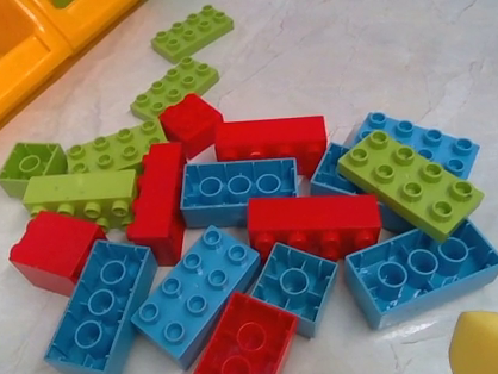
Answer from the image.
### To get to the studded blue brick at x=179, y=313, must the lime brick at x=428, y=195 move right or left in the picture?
left

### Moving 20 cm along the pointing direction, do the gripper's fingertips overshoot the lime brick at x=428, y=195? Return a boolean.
true

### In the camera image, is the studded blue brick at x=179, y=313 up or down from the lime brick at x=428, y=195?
down

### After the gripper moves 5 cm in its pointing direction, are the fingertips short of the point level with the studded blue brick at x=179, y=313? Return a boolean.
true

